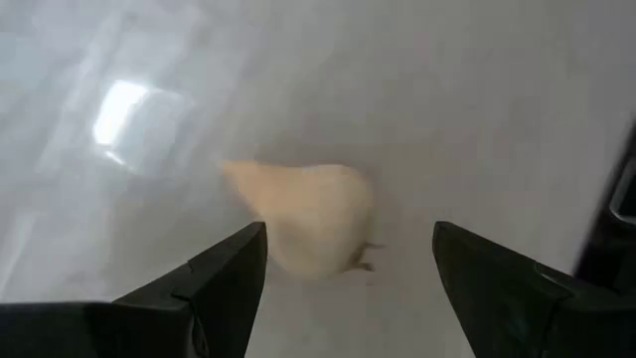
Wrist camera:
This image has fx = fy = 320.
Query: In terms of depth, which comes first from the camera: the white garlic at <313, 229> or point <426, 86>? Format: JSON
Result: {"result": "white garlic at <313, 229>"}
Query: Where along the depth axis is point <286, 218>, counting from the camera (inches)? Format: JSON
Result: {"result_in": 5.5}
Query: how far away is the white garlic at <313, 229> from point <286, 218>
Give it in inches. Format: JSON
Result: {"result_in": 0.5}
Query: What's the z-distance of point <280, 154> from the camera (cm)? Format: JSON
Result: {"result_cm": 14.8}
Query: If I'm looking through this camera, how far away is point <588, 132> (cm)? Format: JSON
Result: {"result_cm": 21.0}
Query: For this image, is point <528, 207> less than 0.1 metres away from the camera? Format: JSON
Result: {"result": false}
